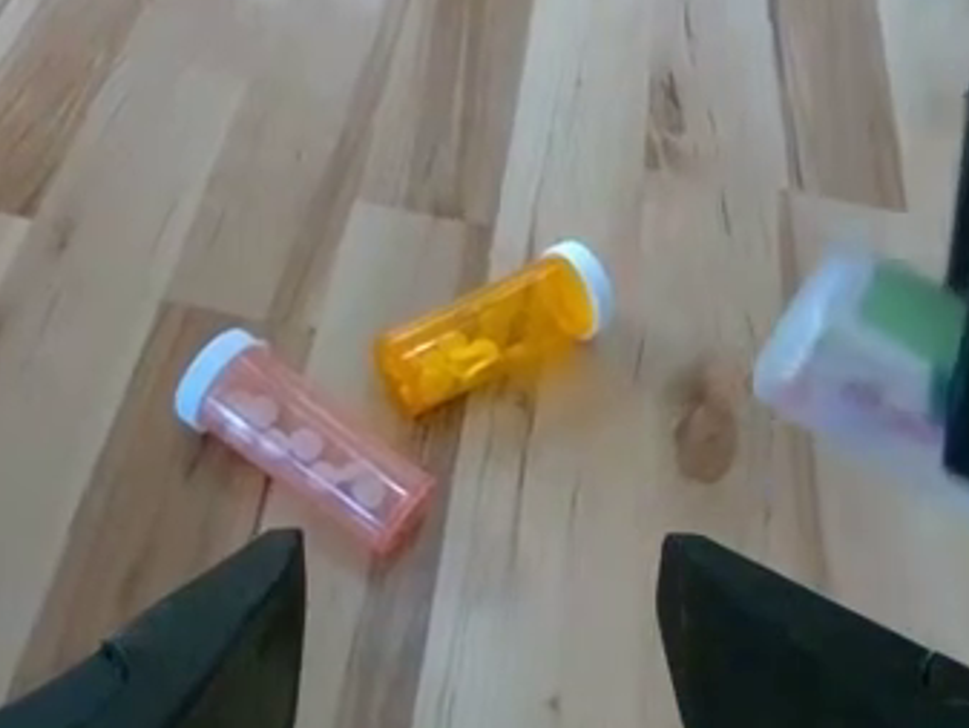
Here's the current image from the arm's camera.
If air were blown at the pink bottle at column 245, row 398 from the photo's middle outward, which way would the pink bottle at column 245, row 398 be pushed, left or right? Answer: left
In a sideways sweep starting at the far right edge of the camera view, does the gripper line up with the white cap at column 231, row 340 after or before its current spot? Answer: after
Left or right: which direction should I push the white cap at column 231, row 340 to widen its gap from the photo's centre line? Answer: left
